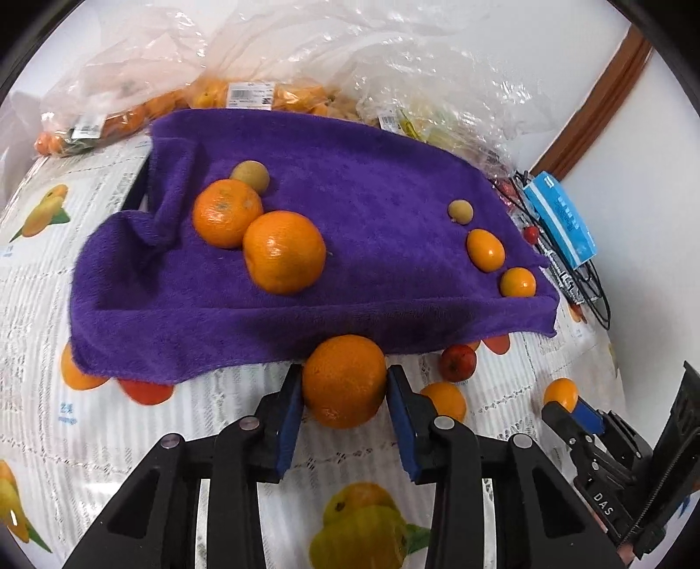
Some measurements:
At what distance from the camera does the purple towel appear, in millimeters? Just the number.
235
Looking at the picture, what's the actual width of the large orange located at (283, 245), in millimeters? Just the number.
40
In this picture, how far from the camera is the large orange located at (283, 245), in millimeters? Just the number.
119
Please report the distance between the lens and the small red fruit located at (458, 360). In millimeters, please. Just the number.
149
